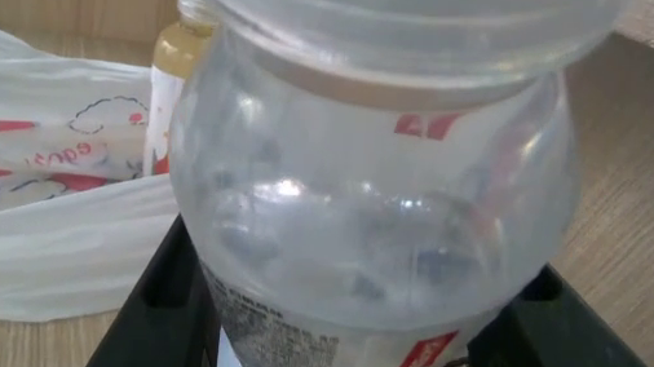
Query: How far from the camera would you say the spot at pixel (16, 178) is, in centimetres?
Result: 32.9 centimetres
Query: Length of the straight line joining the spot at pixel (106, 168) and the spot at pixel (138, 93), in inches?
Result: 3.1 inches
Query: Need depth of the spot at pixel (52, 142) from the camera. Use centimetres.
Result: 32.5 centimetres
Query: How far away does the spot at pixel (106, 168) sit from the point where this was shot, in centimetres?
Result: 36.4 centimetres
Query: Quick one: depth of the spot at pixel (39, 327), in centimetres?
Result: 24.9 centimetres
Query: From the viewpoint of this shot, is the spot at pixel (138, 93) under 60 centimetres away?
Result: yes
